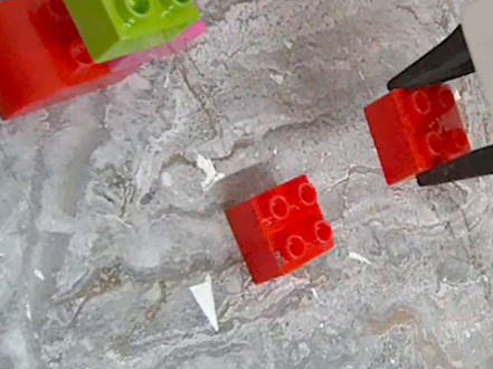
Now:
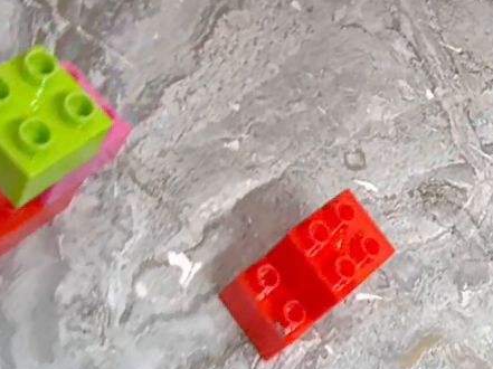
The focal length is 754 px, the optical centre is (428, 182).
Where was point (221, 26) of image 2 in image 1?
out of view
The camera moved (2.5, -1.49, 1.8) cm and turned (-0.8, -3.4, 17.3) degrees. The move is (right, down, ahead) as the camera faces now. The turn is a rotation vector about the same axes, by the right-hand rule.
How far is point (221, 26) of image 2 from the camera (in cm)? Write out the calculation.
Match in image 1: out of view, so can't triangulate
Depth by eye: about 35.1 cm
